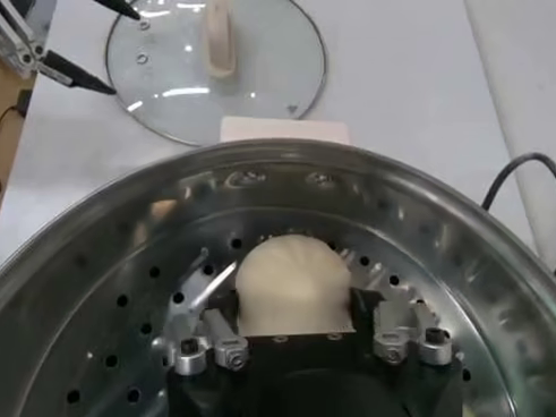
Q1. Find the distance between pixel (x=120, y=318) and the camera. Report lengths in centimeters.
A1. ~21.2 centimeters.

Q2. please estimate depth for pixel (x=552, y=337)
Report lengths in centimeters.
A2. ~18.2 centimeters.

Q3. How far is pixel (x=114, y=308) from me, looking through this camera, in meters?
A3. ~0.211 meters.

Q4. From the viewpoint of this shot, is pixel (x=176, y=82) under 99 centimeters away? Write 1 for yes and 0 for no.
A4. 1

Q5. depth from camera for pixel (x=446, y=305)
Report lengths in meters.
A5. ~0.223 meters.

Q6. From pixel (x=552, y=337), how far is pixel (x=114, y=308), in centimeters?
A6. ~23.0 centimeters.

